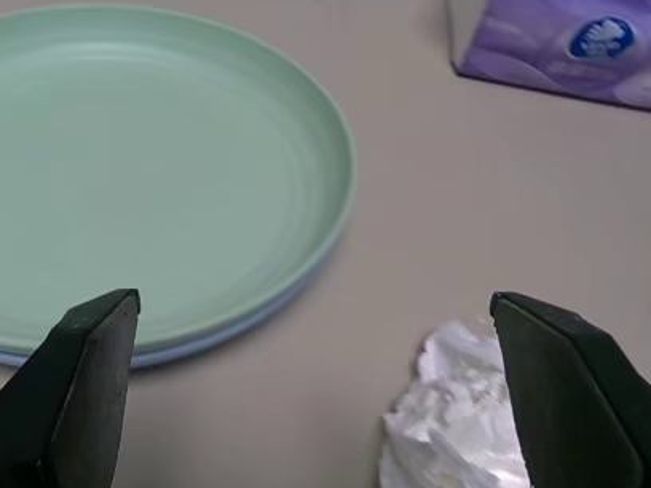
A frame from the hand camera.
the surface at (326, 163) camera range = 24.3 centimetres
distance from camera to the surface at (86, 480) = 8.5 centimetres
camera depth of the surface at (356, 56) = 33.4 centimetres
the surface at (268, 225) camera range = 22.8 centimetres
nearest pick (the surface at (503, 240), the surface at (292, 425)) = The surface at (292, 425)
